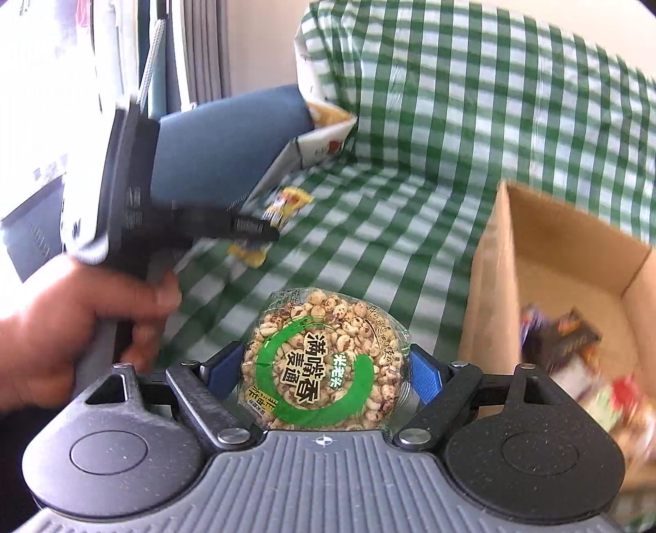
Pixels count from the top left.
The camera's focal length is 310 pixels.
Of point [375, 22] and point [162, 382], the camera is closer to point [162, 382].
The scene depth at point [559, 264] is 345 mm.
Looking through the camera, point [249, 47] is about 780 mm away.
Point [399, 370] lies at roughly 114 mm from the camera.
Point [96, 267] sits 130 mm from the camera.
In camera coordinates, point [272, 363] has a depth of 113 mm.
